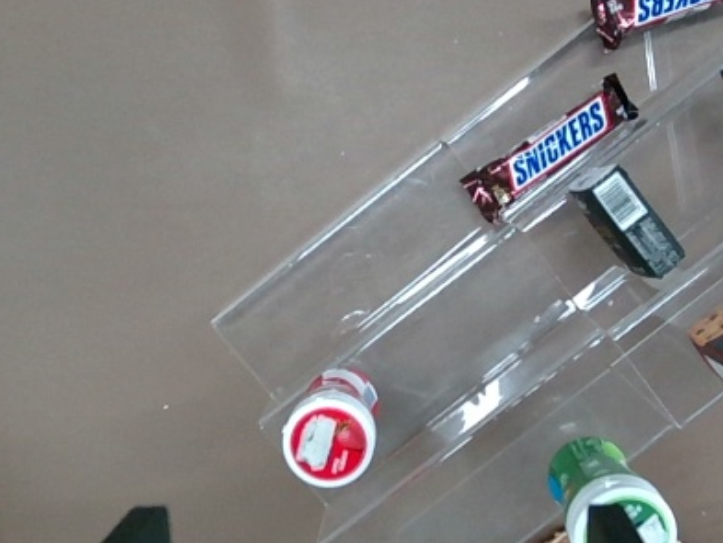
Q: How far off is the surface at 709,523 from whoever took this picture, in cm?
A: Estimated at 59.4cm.
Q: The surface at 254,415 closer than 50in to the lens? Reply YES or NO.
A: YES
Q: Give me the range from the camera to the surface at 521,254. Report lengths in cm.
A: Close to 58.4cm.
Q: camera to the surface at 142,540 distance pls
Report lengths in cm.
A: Roughly 13.0cm.
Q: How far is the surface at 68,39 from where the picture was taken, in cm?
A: Looks like 58.9cm.
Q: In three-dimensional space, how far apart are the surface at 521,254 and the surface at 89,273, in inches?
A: 13.6in
